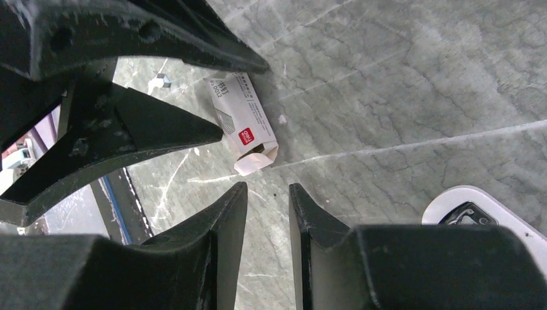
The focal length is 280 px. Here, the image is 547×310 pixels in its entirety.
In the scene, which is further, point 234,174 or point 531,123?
point 234,174

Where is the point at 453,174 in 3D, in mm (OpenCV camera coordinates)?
(75, 9, 119)

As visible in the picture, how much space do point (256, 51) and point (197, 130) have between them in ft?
0.21

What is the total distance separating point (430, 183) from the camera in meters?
0.12

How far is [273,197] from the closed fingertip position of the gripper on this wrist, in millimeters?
39

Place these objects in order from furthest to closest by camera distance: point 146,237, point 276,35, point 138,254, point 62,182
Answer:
1. point 146,237
2. point 276,35
3. point 62,182
4. point 138,254

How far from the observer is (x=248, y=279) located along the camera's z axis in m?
0.22

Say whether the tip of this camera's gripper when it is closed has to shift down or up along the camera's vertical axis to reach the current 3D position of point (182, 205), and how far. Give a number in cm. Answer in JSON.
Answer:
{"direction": "down", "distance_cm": 2.9}

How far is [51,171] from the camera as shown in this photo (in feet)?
0.42

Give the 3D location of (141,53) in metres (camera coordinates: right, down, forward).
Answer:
(-0.054, -0.039, 0.110)

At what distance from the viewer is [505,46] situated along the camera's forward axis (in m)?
0.10

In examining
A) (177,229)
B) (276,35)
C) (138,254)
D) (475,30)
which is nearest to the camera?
(138,254)

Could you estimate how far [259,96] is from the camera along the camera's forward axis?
0.595ft

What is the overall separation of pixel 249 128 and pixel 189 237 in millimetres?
100

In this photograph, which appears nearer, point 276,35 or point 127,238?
point 276,35

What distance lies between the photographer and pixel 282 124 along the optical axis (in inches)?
6.80

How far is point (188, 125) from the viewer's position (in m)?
0.19

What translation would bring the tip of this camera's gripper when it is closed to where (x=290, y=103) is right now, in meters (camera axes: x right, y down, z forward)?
(0.013, -0.048, 0.018)

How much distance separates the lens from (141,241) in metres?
0.33

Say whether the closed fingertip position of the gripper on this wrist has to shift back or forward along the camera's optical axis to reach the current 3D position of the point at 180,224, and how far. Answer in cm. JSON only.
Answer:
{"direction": "back", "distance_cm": 5.9}

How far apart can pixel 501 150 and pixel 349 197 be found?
0.07 metres

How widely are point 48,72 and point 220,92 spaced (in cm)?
9.8

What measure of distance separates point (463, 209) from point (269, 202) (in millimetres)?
113

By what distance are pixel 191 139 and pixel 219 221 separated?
10.3 centimetres

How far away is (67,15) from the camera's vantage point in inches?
2.93

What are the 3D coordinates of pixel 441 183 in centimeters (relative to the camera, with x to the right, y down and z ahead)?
(7.2, 1.3, 12.2)

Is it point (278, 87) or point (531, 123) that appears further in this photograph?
point (278, 87)
